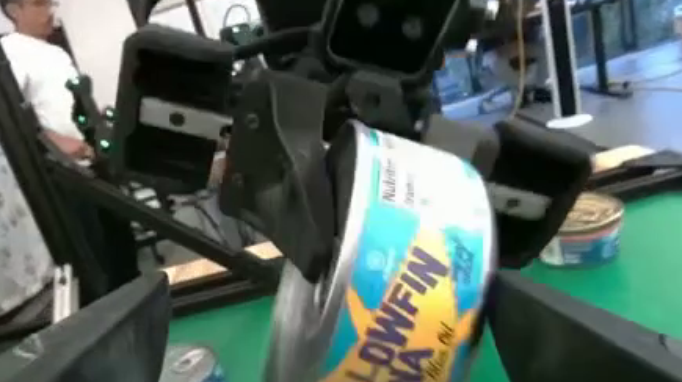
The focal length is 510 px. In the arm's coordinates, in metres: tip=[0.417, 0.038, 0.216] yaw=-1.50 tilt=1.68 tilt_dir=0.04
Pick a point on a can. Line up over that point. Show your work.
Can: pixel (397, 301)
Where the gripper would land: (341, 297)
Offset right in the picture ≈ 0.010 m
Offset up in the picture ≈ -0.010 m
Picture right, in the arm's axes = (cos(yaw), sin(yaw)) = (cos(-1.50), sin(-1.50)) = (0.071, -0.997)
Picture up, in the arm's axes = (-sin(yaw), cos(yaw)) = (0.997, 0.071)
Move = offset right * picture right + offset up * picture up = 0.010 * (0.071, -0.997) + (-0.010) * (0.997, 0.071) = (-0.009, -0.011) m
Target = tip + move = (0.417, 0.038) + (-0.009, -0.011) = (0.408, 0.027) m
Length of the move = sqrt((-0.009)^2 + (-0.011)^2) = 0.014 m
Lined up before the move (within 0.02 m)? 0.014 < 0.02, so yes
